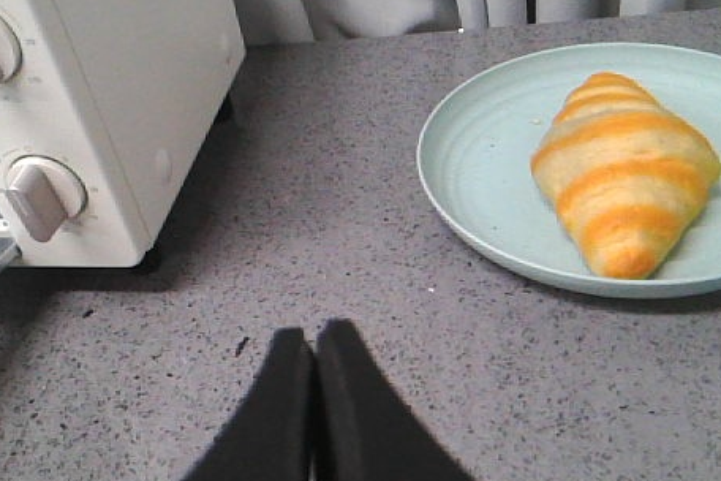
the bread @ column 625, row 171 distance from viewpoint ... 0.348 meters
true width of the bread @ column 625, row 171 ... 0.078 meters
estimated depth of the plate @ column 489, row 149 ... 0.445 meters
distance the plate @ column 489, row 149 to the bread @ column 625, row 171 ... 0.105 meters
